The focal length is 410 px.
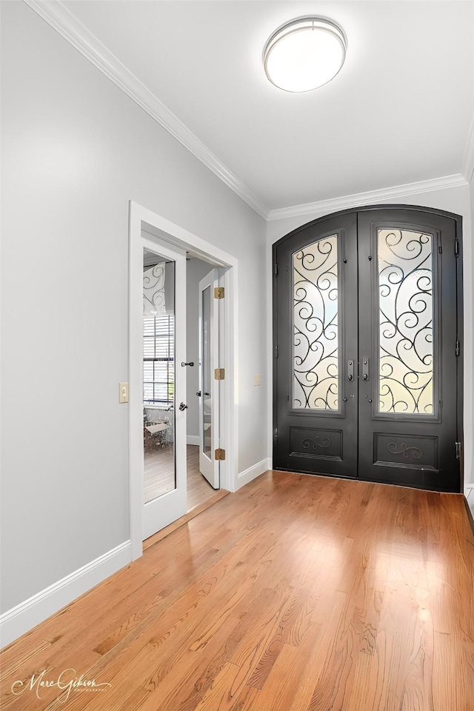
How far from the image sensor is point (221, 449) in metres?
3.81

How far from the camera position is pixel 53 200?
1929 mm

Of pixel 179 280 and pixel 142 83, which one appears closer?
pixel 142 83

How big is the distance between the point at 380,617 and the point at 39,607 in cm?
157

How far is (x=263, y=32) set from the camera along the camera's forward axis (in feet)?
6.78

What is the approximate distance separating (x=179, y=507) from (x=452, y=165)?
3.65 m

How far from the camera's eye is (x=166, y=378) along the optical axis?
3.03m

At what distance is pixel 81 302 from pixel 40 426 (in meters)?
0.65

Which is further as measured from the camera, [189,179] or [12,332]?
[189,179]

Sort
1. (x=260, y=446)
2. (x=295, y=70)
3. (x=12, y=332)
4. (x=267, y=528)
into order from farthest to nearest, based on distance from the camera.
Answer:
(x=260, y=446) → (x=267, y=528) → (x=295, y=70) → (x=12, y=332)

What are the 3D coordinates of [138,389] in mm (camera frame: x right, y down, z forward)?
(-598, 205, 2477)

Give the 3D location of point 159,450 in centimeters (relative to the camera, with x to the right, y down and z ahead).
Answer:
(-56, 68, 291)

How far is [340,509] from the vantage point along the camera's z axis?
328 cm

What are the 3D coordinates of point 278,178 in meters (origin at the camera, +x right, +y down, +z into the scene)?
(0.39, -1.64, 3.75)

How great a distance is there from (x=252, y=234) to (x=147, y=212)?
6.06 ft

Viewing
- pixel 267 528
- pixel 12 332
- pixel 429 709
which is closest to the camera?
pixel 429 709

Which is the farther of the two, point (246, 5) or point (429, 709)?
point (246, 5)

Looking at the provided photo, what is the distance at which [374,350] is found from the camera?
4012 millimetres

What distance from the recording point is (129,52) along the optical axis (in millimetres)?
2207

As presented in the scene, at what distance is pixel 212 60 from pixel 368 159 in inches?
66.6

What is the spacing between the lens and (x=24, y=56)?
1.79 meters

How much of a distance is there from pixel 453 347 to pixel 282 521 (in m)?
2.22

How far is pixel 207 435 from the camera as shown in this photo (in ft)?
13.4
